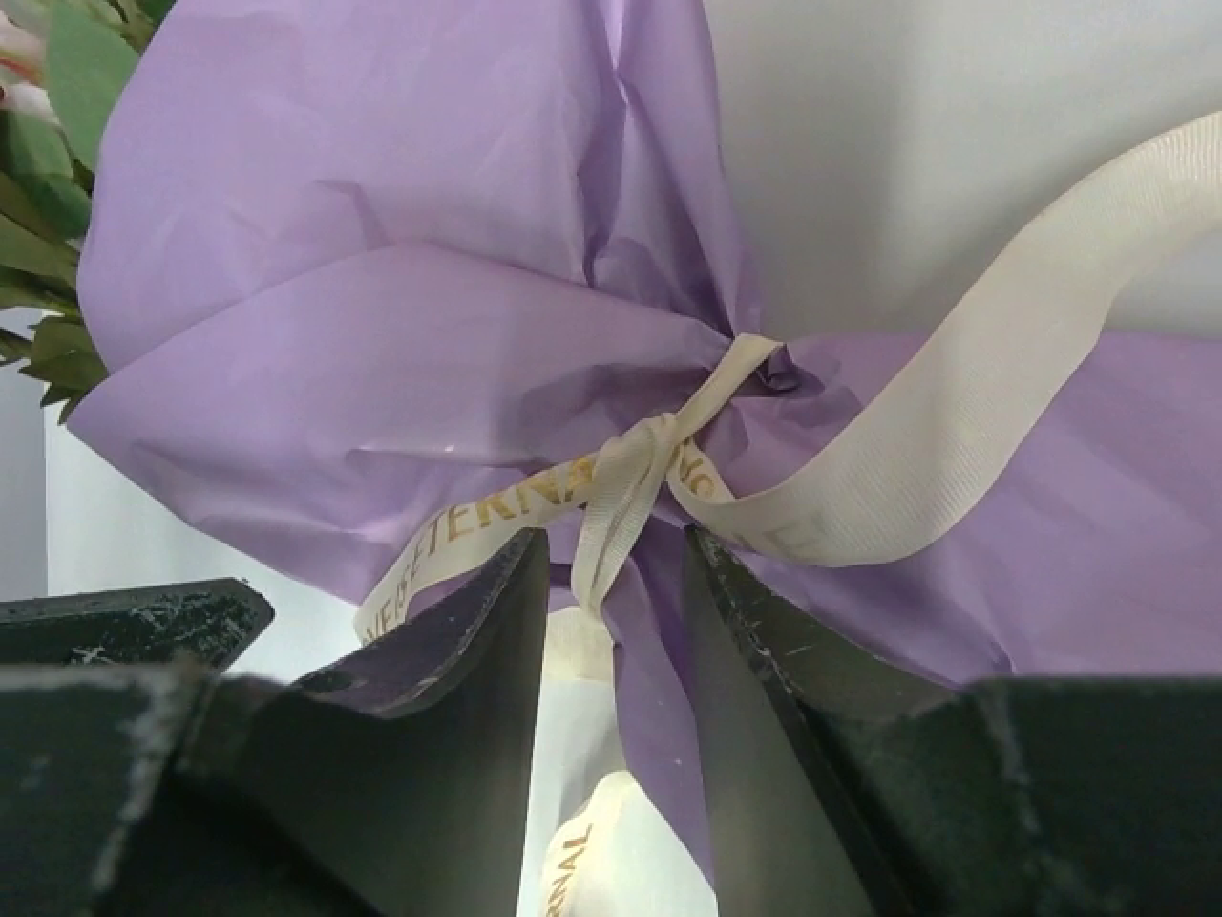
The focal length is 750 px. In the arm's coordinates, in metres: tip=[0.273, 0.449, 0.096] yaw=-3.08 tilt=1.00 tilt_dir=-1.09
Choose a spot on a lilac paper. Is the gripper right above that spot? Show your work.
Lilac paper: at (413, 247)
Spot straight below the gripper: (643, 528)
Gap right in the picture ≈ -0.053 m
Gap up in the picture ≈ 0.064 m
Picture right, in the arm's axes = (cos(yaw), sin(yaw)) = (cos(-3.08), sin(-3.08)) = (-0.998, -0.062)
Picture up, in the arm's axes = (-sin(yaw), cos(yaw)) = (0.062, -0.998)
Move = gap right · picture right + gap up · picture up = -0.053 · (-0.998, -0.062) + 0.064 · (0.062, -0.998) = (0.057, -0.061) m
New position = tip + move = (0.273, 0.449) + (0.057, -0.061) = (0.330, 0.388) m
Length of the move = √(0.057² + (-0.061)²) = 0.083 m
Lined up (within 0.02 m)? 0.083 ≥ 0.02, so no
